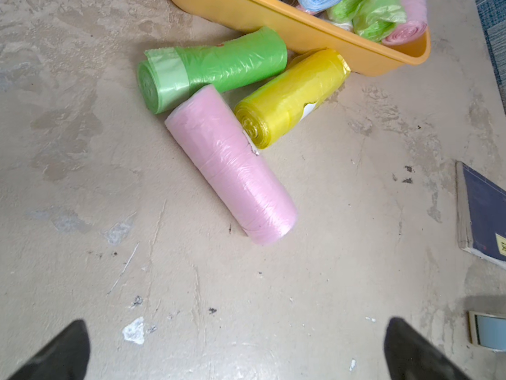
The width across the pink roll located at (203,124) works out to 5cm.
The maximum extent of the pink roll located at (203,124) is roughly 13cm.
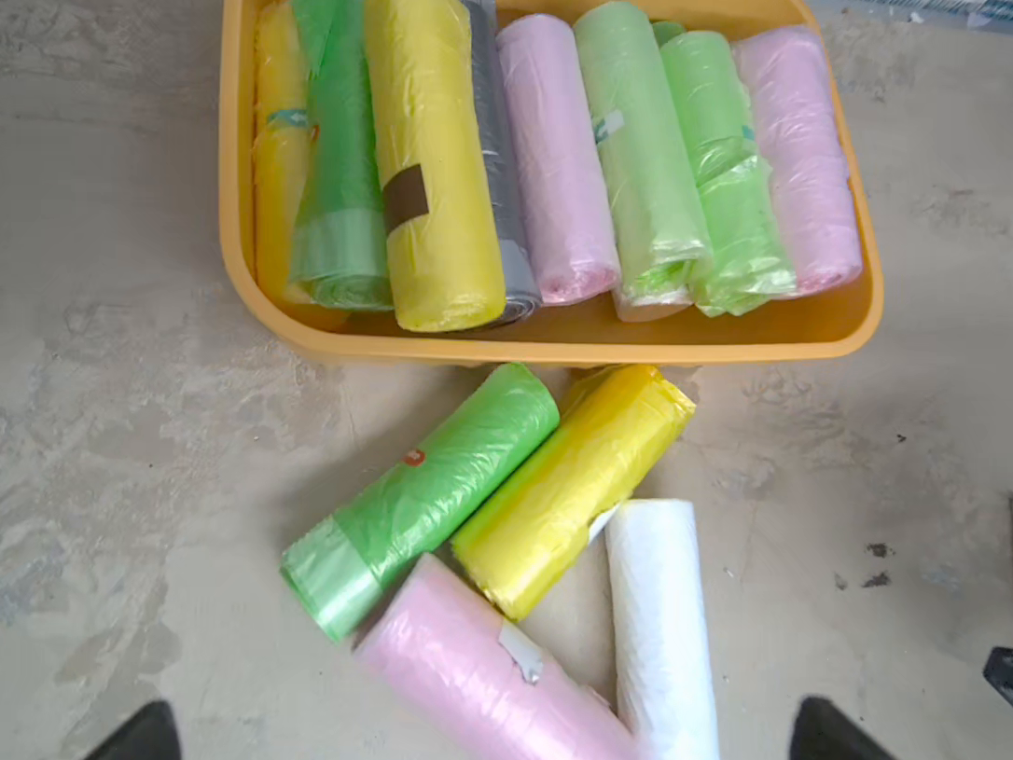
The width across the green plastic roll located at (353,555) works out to 4cm.
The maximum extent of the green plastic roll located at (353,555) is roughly 14cm.
